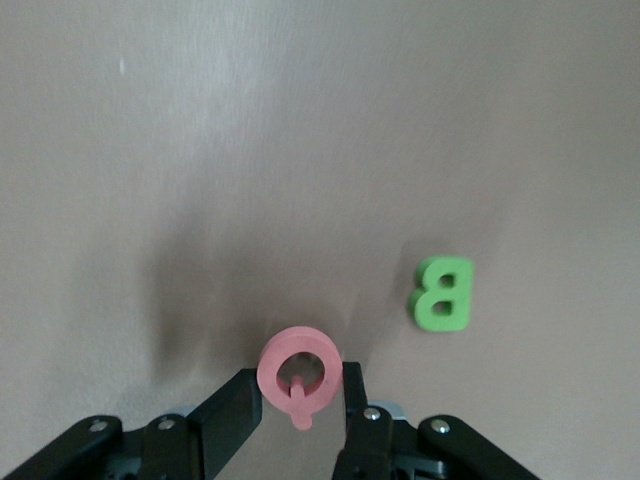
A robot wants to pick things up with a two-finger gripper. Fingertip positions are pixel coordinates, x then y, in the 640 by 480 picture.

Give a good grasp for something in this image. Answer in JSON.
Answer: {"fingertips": [[385, 292], [486, 290]]}

